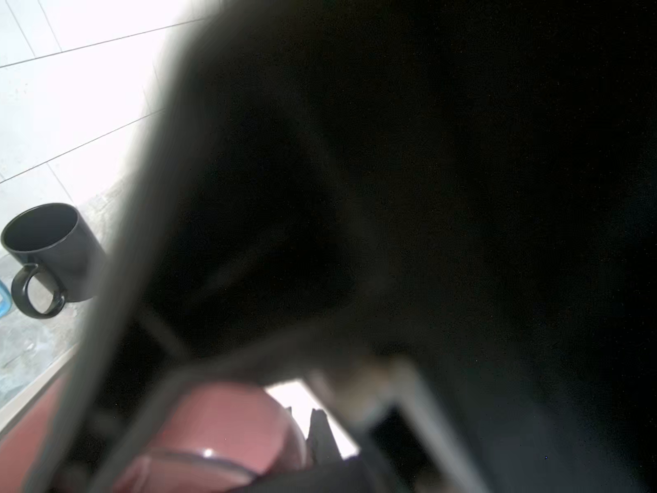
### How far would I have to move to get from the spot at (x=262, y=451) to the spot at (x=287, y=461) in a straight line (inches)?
Roughly 0.3 in

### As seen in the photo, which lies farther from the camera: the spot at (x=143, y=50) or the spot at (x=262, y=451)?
The spot at (x=143, y=50)

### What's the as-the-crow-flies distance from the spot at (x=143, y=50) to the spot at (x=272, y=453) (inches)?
Roughly 26.3 in

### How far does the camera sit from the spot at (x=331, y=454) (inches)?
Roughly 2.7 in

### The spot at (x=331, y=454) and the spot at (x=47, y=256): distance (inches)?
Roughly 15.3 in

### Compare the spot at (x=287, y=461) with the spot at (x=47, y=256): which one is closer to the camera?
The spot at (x=287, y=461)

